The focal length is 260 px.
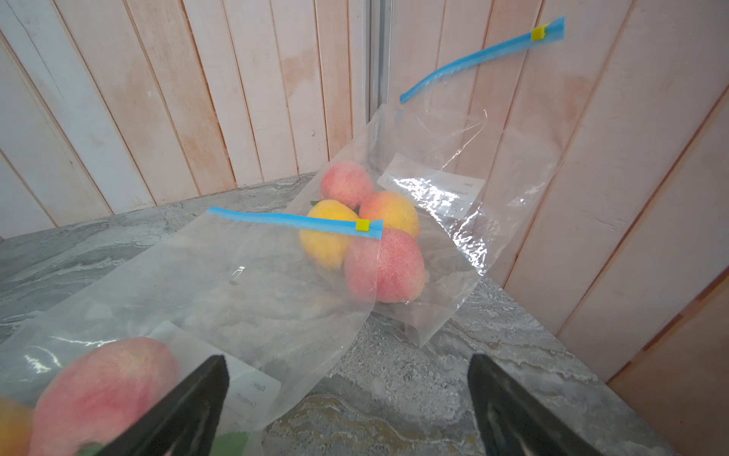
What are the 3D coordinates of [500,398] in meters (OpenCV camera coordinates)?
(0.046, 0.049, 0.077)

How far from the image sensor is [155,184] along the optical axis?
43.8 cm

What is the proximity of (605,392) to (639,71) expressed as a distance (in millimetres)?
224

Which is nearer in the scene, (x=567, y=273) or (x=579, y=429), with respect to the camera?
(x=579, y=429)

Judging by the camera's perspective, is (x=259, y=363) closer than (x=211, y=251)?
Yes

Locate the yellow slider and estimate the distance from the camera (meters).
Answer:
(362,225), 0.241 meters

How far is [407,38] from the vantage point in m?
0.375

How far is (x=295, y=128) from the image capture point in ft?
1.531

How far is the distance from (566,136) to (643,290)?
0.130 metres

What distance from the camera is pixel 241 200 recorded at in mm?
446

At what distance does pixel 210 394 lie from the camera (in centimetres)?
8.5

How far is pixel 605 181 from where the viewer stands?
20.8cm

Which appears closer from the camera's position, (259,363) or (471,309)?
(259,363)

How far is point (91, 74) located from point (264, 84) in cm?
22.8

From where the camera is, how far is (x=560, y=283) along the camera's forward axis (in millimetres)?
259

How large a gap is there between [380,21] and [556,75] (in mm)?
283

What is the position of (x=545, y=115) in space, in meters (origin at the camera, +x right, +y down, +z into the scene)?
(0.182, -0.095, 0.236)

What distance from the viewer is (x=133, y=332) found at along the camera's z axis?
26.1 cm
